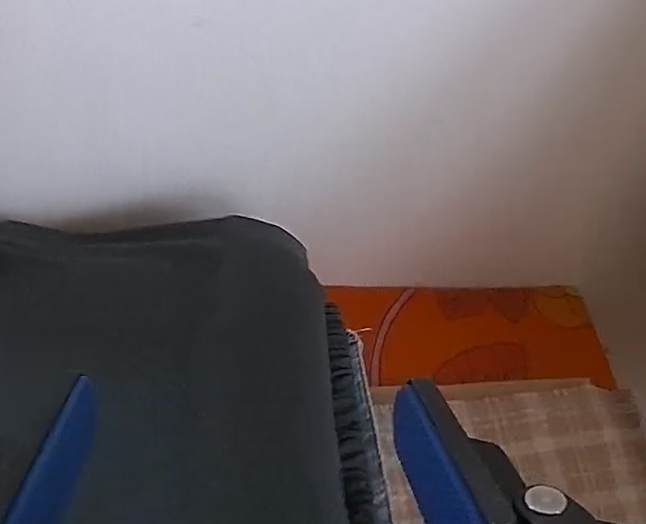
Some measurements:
Question: I'd like the distance from the camera to pixel (147,401). Use a full sentence.
Answer: The depth at pixel (147,401) is 9.1 in.

Question: Between pixel (438,188) and pixel (606,484), what's the distance? Tell me briefly.
Answer: Straight-line distance, pixel (438,188) to pixel (606,484): 8.5 in.

Question: Point to the gathered waistband, then give the depth in inches.
Answer: (352,452), 9.4 in

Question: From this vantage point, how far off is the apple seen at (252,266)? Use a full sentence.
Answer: I can't find the apple in this picture.

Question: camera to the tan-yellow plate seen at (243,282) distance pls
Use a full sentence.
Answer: The camera can't see the tan-yellow plate from here.

Question: is there an orange sheet here
Answer yes or no.
Answer: yes

